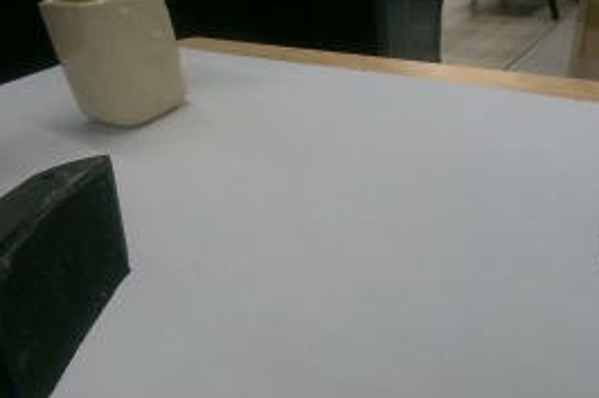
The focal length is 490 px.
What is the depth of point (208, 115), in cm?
44.0
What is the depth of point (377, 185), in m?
0.312
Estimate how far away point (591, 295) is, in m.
0.213
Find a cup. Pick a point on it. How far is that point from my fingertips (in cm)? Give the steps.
Where the fingertips would meet: at (369, 212), depth ≈ 11.2 cm
Cup: at (106, 21), depth ≈ 38.0 cm
Ahead = object depth - fingertip depth = 38.0 - 11.2 = 26.8 cm
Right of the fingertips ≈ -18.3 cm
Down from the fingertips ≈ -13.3 cm
Total distance = √(ahead² + right² + down²) = √(26.8² + (-18.3)² + (-13.3)²) = 35.1 cm
